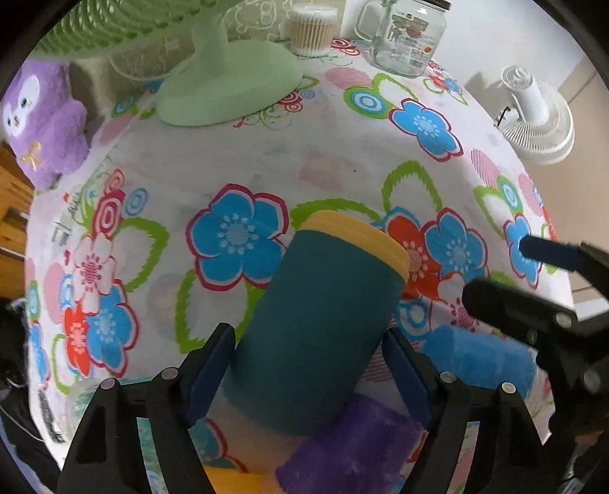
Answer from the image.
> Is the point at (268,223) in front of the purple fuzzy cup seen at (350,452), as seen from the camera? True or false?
false
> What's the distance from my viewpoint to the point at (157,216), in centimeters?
roughly 15.9 cm
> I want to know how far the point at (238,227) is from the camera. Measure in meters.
roughly 0.160 m
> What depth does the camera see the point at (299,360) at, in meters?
roughly 0.093 m
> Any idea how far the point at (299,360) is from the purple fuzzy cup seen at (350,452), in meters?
roughly 0.057 m
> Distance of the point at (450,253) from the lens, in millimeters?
roughly 166 mm
